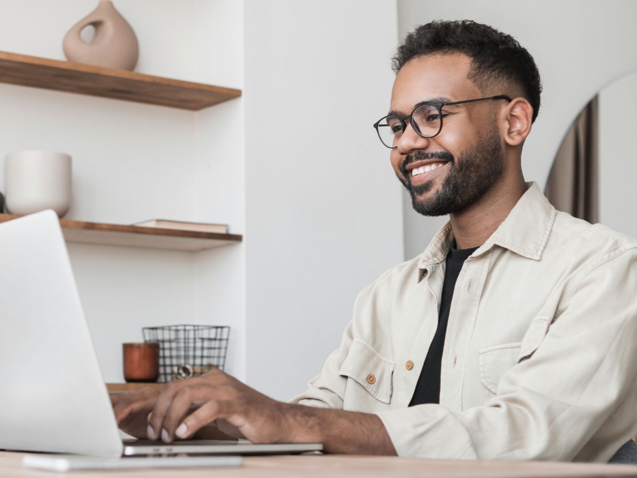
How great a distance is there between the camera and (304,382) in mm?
2832

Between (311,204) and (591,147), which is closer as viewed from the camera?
(311,204)

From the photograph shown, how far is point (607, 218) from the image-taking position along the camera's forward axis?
11.8 feet

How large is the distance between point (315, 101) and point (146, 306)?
0.86 m

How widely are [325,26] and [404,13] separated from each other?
1.56ft

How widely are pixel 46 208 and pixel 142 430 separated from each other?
1377 mm

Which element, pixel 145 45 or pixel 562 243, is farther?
pixel 145 45

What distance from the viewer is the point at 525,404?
124cm

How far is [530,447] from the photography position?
1200 millimetres

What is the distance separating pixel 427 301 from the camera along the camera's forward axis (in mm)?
1744

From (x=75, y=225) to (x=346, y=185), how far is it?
0.91 meters

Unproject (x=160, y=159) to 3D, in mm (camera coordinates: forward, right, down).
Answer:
(3048, -528, -265)

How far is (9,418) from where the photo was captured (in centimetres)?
114

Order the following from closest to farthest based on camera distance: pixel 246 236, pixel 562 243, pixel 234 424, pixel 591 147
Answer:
1. pixel 234 424
2. pixel 562 243
3. pixel 246 236
4. pixel 591 147

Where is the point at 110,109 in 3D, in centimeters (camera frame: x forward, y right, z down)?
(298, -68, -42)

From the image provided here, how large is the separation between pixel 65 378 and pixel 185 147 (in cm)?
221

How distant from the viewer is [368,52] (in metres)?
3.12

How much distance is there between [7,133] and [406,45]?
142 centimetres

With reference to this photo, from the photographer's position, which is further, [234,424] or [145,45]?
[145,45]

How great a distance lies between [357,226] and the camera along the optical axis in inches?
119

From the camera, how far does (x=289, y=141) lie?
2924 mm

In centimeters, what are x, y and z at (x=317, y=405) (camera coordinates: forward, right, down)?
(171, 0, 31)

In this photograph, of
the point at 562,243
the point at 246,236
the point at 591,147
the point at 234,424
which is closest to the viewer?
the point at 234,424
